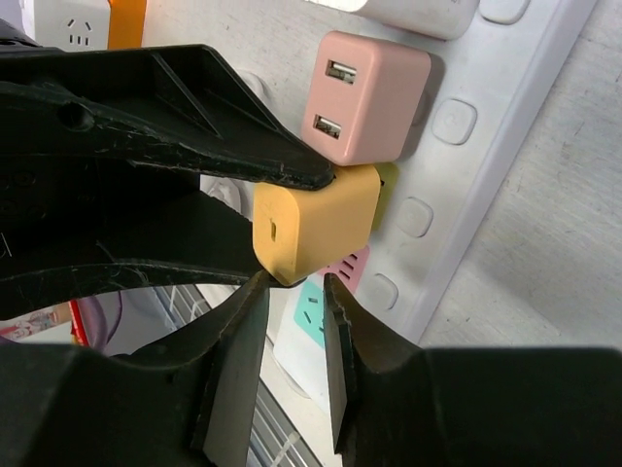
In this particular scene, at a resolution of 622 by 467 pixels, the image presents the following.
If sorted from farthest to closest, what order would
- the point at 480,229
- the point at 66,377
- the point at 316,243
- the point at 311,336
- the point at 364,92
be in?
the point at 311,336
the point at 480,229
the point at 316,243
the point at 364,92
the point at 66,377

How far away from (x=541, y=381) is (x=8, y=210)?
166mm

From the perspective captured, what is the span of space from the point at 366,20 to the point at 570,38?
0.327 ft

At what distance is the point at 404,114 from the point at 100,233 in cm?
13.1

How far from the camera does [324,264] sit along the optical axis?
0.151m

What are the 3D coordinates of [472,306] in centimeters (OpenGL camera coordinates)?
(7.9, -3.3, -18.5)

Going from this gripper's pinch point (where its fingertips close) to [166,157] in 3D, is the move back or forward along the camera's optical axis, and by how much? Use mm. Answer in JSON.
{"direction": "back", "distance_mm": 30}

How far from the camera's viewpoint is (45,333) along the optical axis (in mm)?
866

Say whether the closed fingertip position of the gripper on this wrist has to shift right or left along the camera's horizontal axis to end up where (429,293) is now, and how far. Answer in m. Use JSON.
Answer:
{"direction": "right", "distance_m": 0.060}

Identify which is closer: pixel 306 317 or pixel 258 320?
pixel 258 320

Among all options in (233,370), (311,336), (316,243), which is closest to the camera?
(233,370)

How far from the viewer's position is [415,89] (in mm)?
133

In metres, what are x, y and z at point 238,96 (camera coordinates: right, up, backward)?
(-0.028, 0.055, -0.146)

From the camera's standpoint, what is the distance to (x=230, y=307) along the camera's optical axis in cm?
10.4

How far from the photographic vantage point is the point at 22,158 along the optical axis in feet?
0.426

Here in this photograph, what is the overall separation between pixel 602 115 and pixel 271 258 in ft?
0.431

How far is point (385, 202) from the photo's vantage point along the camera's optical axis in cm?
17.3

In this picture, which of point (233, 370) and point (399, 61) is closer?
point (233, 370)

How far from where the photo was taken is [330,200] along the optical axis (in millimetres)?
133

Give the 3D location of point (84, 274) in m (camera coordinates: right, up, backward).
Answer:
(-0.089, -0.014, -0.148)

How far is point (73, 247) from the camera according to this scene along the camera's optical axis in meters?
0.151

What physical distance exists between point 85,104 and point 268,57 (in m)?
0.171

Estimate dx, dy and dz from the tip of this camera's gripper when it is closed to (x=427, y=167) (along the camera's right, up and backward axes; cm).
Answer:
(5.4, 4.6, -0.6)

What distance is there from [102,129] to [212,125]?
0.111 feet

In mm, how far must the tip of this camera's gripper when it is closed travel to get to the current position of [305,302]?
82

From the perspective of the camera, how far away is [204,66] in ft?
0.495

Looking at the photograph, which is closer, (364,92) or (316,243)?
(364,92)
